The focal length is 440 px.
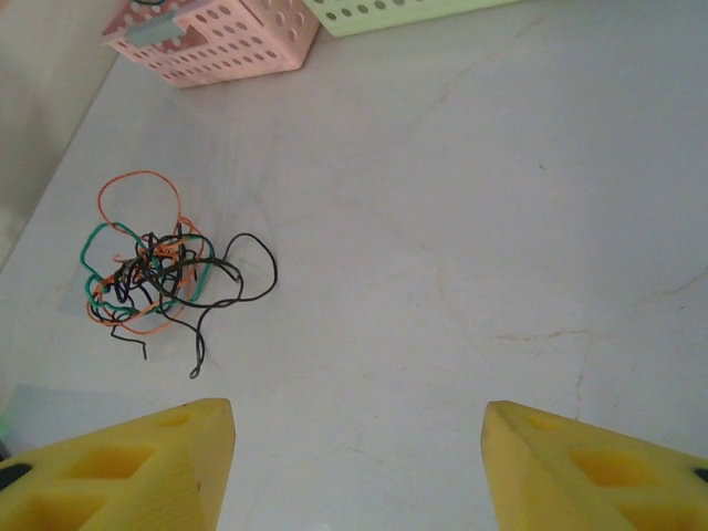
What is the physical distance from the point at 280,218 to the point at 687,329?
229 mm

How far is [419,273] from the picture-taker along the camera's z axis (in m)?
0.225

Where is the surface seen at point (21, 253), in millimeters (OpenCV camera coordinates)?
(-417, -15, 544)

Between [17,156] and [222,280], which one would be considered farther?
[17,156]

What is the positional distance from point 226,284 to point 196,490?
23.8cm

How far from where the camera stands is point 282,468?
22.6cm

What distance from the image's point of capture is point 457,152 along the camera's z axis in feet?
0.785

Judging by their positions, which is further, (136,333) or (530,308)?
(136,333)

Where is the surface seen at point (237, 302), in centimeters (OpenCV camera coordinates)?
(-7.7, 2.5, 29.2)

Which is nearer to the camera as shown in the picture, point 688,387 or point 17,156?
point 688,387

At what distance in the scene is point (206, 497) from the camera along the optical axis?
80 mm

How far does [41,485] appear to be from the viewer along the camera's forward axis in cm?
6.0

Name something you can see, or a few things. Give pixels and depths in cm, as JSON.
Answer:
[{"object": "table", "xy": [498, 221], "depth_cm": 21.1}]

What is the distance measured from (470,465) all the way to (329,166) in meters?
0.198

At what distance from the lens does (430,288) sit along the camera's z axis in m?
0.218

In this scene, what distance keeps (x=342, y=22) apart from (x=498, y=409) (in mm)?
313

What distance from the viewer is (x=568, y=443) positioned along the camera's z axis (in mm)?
72

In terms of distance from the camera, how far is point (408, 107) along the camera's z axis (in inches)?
10.69
